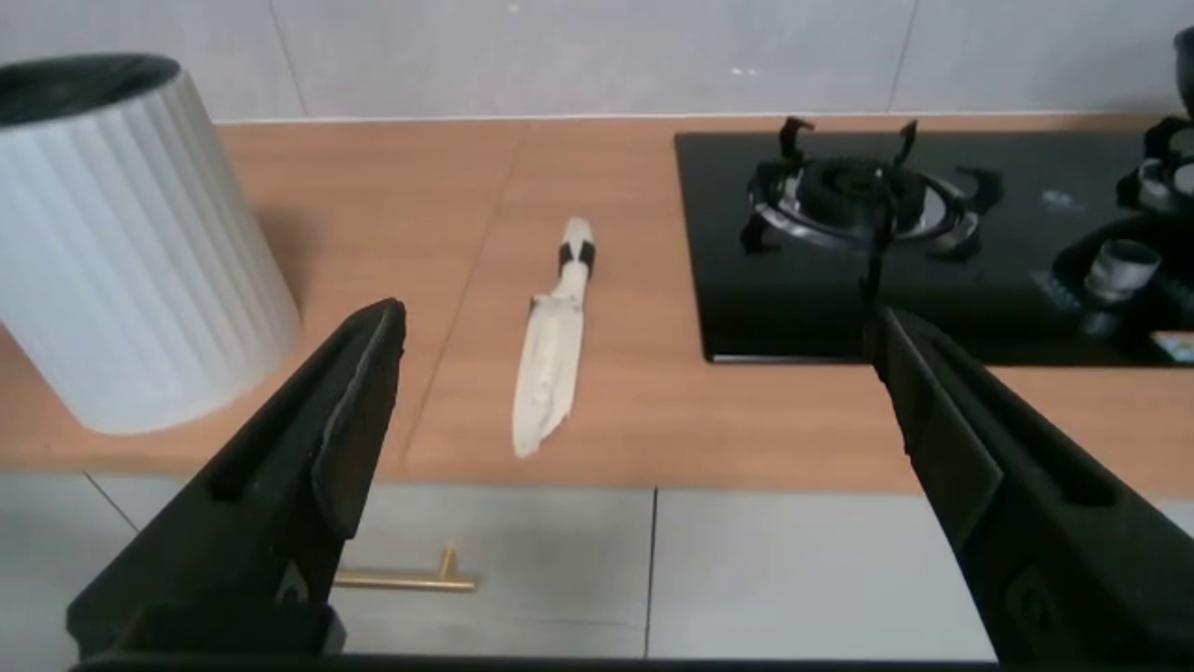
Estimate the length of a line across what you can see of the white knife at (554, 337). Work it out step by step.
True size ~ 4.1 cm
Edges: (526, 333), (580, 342)
Size in pixels = sqrt((580 - 526)**2 + (342 - 333)**2) = 55 px
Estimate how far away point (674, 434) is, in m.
0.394
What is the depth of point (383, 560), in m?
0.466
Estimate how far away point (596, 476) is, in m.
0.375
